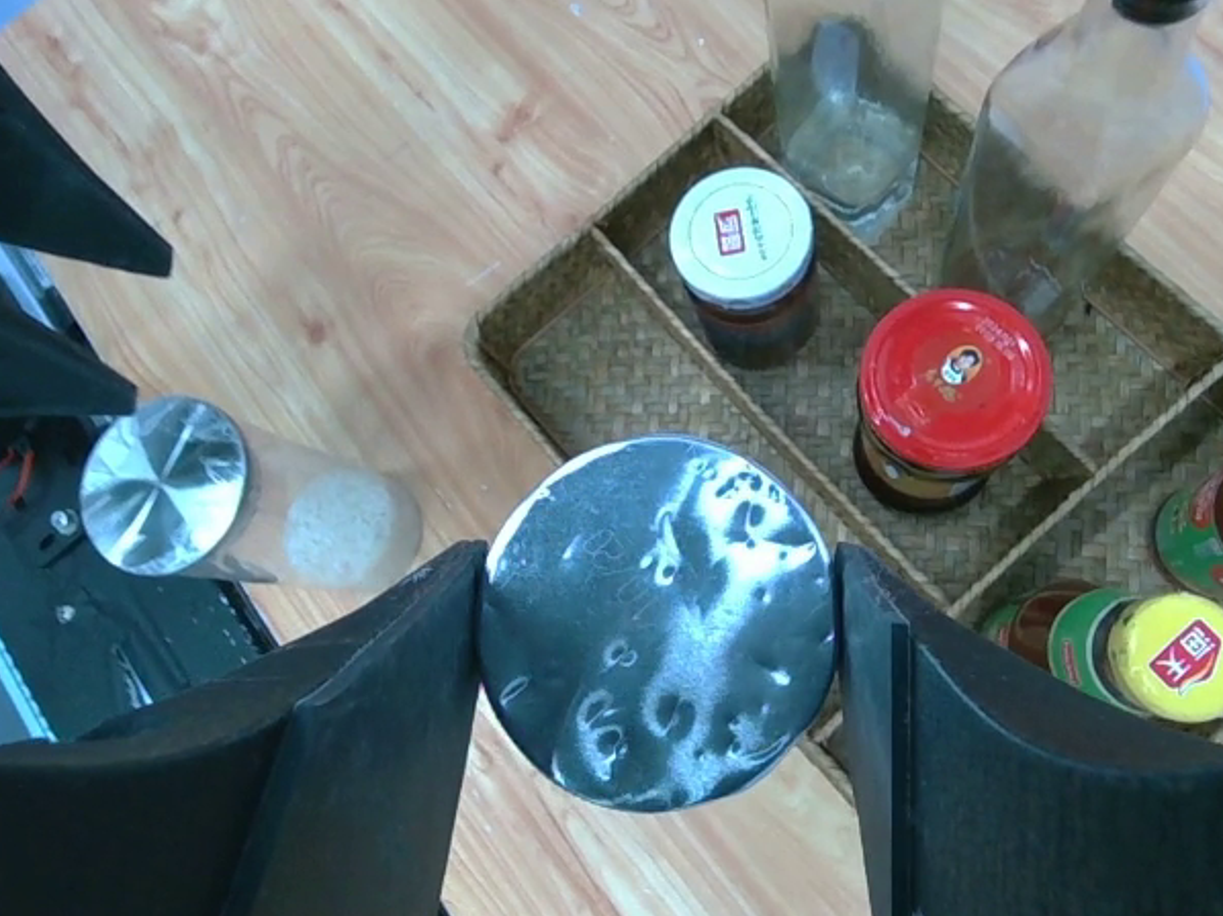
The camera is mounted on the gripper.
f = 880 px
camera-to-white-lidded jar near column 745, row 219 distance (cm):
37.4
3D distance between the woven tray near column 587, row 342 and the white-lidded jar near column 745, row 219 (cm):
13.7
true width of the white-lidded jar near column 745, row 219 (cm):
5.6
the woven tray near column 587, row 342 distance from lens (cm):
47.7
